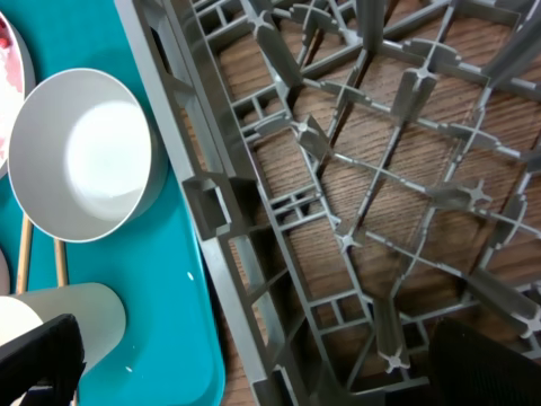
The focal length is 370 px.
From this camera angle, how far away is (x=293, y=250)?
255mm

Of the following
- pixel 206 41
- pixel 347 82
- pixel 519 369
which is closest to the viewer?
pixel 519 369

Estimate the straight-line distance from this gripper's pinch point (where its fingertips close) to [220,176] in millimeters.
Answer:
110

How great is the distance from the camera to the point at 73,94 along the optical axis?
266mm

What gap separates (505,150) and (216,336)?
0.219 meters

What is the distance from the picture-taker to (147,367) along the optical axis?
0.945 ft

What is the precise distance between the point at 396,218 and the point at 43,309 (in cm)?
22.6

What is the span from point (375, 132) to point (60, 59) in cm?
27.0

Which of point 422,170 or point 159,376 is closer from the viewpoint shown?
point 422,170

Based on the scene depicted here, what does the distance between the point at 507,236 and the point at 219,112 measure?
0.177 metres

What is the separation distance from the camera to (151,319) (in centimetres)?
28.6

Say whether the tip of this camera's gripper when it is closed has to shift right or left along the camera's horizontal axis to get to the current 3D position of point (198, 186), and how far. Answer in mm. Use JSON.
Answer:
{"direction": "left", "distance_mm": 30}

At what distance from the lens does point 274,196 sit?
0.258m

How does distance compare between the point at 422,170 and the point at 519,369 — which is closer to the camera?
the point at 519,369

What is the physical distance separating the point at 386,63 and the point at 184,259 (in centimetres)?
19.8

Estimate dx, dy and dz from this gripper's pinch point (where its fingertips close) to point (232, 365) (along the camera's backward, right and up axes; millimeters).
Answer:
(-175, -24, -86)

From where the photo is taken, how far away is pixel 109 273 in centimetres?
29.5

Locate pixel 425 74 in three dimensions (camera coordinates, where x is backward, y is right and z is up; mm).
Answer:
(-149, 62, 51)

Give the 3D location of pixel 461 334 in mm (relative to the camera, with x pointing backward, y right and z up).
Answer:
(-84, 43, -30)

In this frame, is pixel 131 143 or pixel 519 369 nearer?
pixel 519 369

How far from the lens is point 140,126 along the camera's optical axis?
0.279m

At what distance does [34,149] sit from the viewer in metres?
0.270

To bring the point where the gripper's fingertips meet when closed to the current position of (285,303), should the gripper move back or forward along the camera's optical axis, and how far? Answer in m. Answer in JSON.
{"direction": "forward", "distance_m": 0.151}

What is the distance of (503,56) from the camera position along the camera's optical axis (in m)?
0.181

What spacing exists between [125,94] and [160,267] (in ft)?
0.438

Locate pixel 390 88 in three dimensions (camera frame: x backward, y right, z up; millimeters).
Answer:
(-238, 77, 74)

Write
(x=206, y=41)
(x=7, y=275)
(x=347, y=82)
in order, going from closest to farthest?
(x=347, y=82) → (x=206, y=41) → (x=7, y=275)
